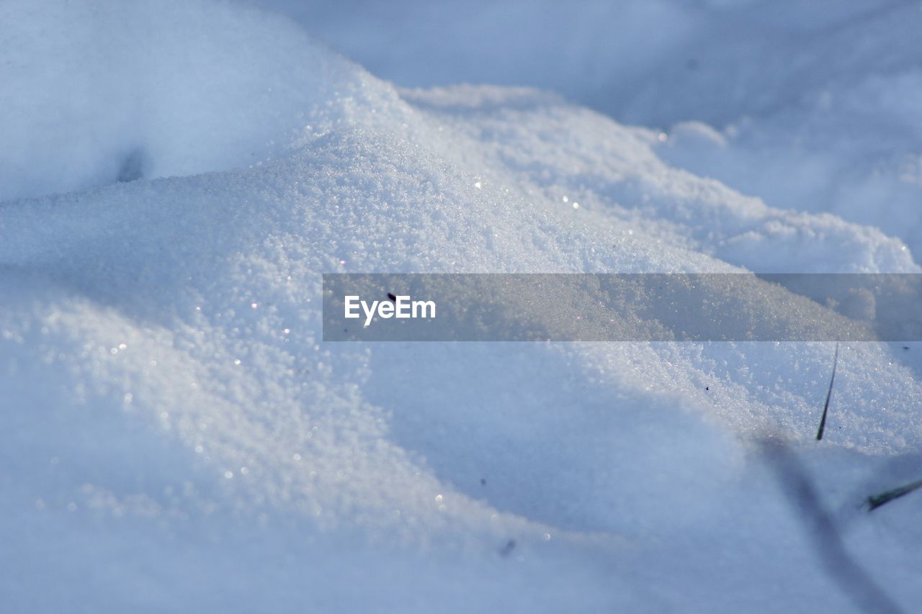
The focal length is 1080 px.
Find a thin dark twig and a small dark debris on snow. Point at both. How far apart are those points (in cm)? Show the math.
Thin dark twig: at (825, 532), depth ≈ 37.1 cm
Small dark debris on snow: at (828, 396), depth ≈ 42.0 cm
Offset in the image plane ≈ 4.6 cm
Depth offset = 42.0 - 37.1 = 4.9 cm
Total distance = sqrt(offset in the image plane^2 + depth offset^2) = sqrt(4.6^2 + 4.9^2) = 6.7 cm
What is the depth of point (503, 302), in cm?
41.4
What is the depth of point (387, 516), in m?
0.345
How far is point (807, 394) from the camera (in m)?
0.432
